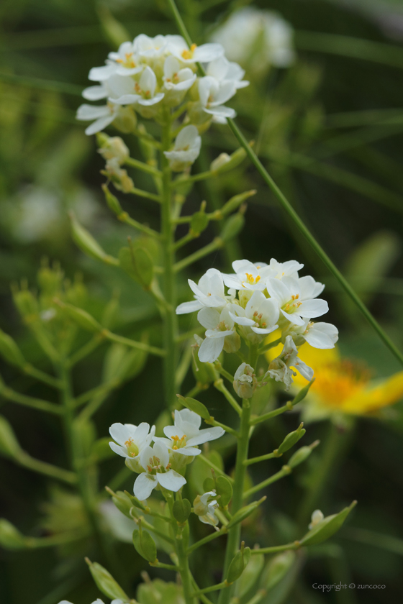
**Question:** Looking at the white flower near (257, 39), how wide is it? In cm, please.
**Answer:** It measures about 2.0 centimeters.

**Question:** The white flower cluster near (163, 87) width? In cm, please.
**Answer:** Around 2.2 centimeters, I'd say.

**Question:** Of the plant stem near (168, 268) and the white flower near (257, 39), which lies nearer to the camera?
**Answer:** The plant stem, it seems.

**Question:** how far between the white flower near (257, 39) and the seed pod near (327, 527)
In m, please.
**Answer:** 0.135 meters

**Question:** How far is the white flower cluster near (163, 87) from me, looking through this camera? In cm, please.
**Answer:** Roughly 11.9 centimeters from the viewpoint.

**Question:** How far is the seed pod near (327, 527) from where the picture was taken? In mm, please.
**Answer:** I'd estimate 109 millimeters.

